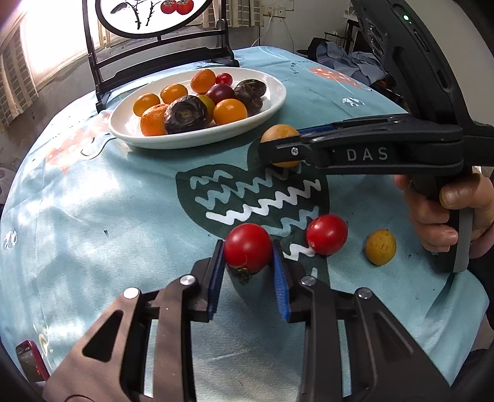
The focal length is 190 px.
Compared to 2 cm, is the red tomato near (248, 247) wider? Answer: Yes
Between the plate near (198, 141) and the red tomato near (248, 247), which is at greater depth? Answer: plate
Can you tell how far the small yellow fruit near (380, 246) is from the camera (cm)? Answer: 10.9
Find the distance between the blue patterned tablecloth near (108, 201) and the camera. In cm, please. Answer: 15.0
